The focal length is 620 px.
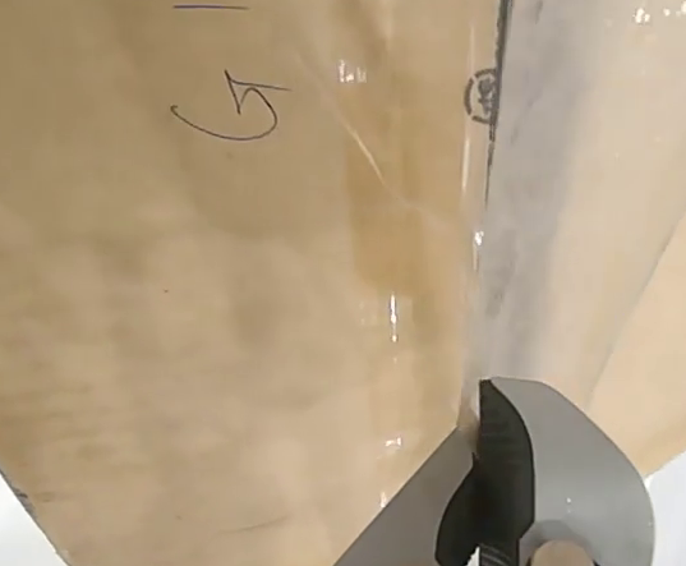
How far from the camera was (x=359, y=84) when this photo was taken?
4.97 inches

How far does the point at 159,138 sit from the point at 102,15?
0.021 m

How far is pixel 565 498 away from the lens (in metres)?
0.087

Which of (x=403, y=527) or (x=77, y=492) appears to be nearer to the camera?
(x=403, y=527)

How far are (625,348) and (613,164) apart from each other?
0.070 meters

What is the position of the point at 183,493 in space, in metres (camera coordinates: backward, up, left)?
(-0.173, -0.058, 0.043)

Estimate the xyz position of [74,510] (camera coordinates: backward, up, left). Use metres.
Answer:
(-0.173, -0.061, 0.070)

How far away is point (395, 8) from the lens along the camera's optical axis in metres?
0.120

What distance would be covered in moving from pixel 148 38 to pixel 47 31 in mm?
15

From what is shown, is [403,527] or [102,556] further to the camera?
[102,556]

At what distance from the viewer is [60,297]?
142 mm

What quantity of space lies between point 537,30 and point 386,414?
9.9 centimetres

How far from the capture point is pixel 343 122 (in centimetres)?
12.9

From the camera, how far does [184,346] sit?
15.1 cm

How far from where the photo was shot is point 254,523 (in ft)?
0.592

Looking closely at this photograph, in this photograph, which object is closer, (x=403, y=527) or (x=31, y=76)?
(x=403, y=527)

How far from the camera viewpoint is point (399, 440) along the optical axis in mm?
170

